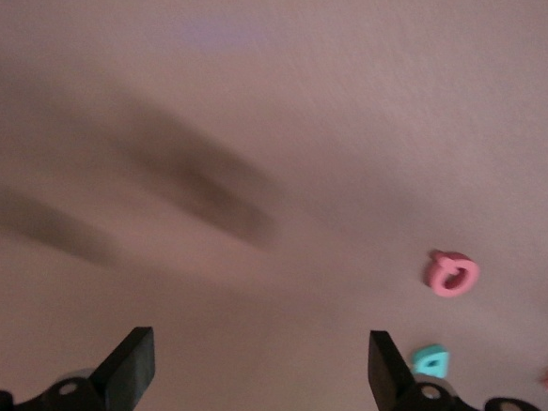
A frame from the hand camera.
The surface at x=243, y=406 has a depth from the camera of 284 mm.
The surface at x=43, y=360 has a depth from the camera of 228 mm.
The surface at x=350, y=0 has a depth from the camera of 157 mm.
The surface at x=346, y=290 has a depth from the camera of 241 mm.
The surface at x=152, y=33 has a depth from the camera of 152 mm.
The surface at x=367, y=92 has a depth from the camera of 178 mm.
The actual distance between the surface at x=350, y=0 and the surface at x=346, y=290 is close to 169 mm.
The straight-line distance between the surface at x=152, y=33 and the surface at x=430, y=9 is 123 mm.
